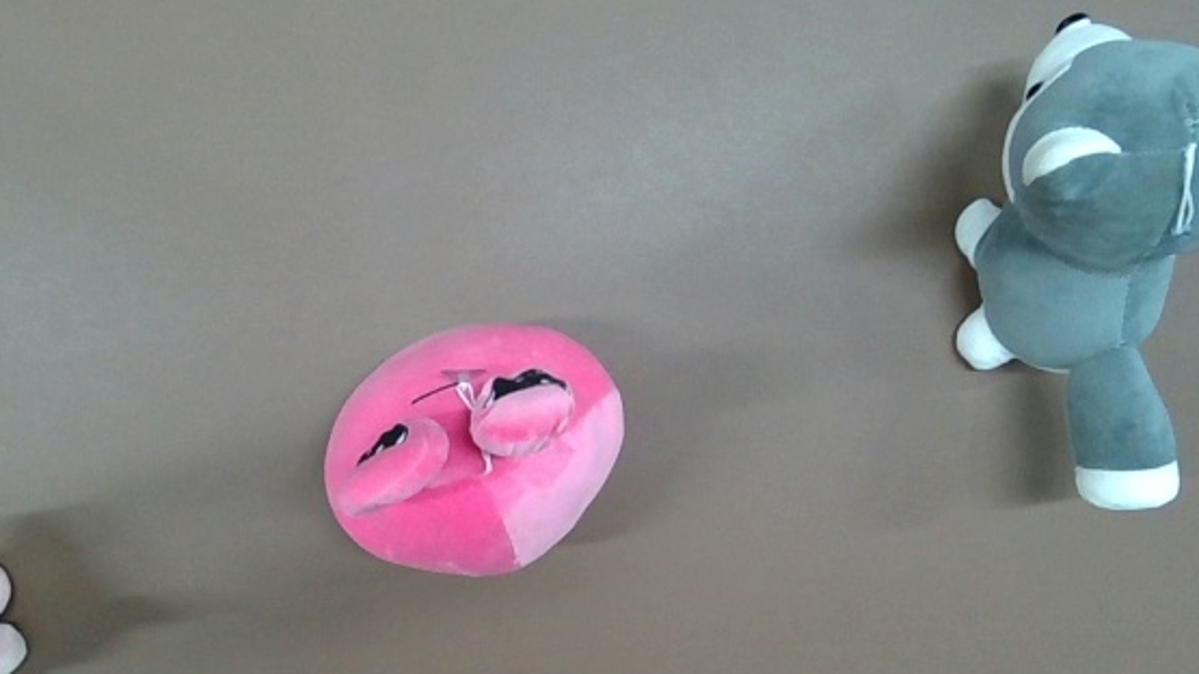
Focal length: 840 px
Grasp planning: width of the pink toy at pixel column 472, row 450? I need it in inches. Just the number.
6.8
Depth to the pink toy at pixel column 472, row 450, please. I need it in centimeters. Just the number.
44.2
